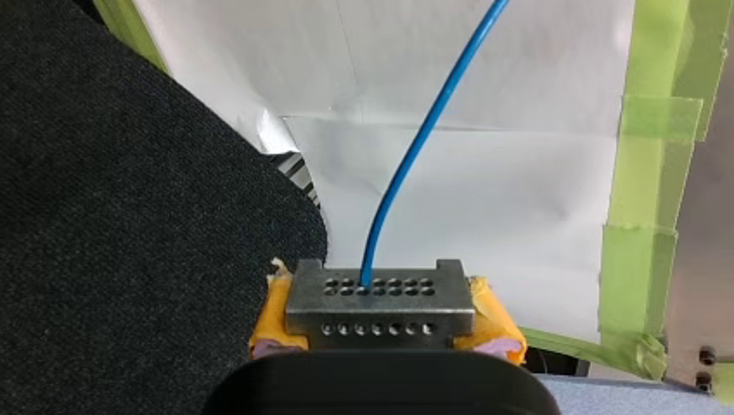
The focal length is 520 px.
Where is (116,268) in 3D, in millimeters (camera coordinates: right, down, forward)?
(-182, 34, 377)

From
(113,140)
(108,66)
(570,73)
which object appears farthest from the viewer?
(108,66)

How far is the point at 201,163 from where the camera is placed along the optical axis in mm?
447

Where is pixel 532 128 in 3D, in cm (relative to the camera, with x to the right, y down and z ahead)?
(10.3, -5.9, 33.2)

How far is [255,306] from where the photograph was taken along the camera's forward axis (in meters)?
0.431

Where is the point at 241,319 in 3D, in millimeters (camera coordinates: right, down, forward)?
(-103, 78, 420)

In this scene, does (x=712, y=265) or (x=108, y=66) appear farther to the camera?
(x=108, y=66)

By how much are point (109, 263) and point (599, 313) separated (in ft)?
1.193

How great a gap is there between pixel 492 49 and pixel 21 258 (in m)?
0.335

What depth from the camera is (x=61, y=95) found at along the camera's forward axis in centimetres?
41.3

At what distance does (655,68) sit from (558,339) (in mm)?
247

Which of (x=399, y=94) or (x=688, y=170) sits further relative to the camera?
(x=399, y=94)

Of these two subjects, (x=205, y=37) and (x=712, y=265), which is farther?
(x=205, y=37)

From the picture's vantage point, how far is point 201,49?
0.436 metres

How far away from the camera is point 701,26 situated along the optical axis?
0.826ft

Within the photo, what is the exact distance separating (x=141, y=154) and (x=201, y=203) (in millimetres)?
61

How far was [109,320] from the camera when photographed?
36.3 cm

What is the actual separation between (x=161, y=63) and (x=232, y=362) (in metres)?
0.265

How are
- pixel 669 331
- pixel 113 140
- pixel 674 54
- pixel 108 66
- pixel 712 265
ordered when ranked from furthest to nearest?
1. pixel 108 66
2. pixel 113 140
3. pixel 669 331
4. pixel 712 265
5. pixel 674 54

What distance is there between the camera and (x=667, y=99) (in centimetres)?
27.9

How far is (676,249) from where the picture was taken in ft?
1.098

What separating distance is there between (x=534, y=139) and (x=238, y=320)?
0.861 feet

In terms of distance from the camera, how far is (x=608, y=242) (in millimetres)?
351
